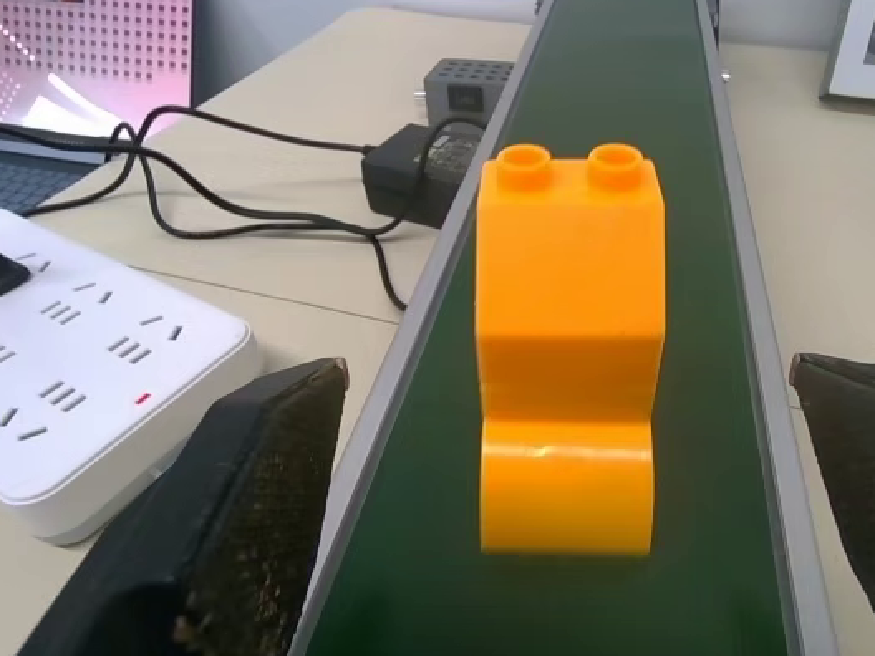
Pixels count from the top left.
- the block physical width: 2.9 centimeters.
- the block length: 7.1 centimeters.
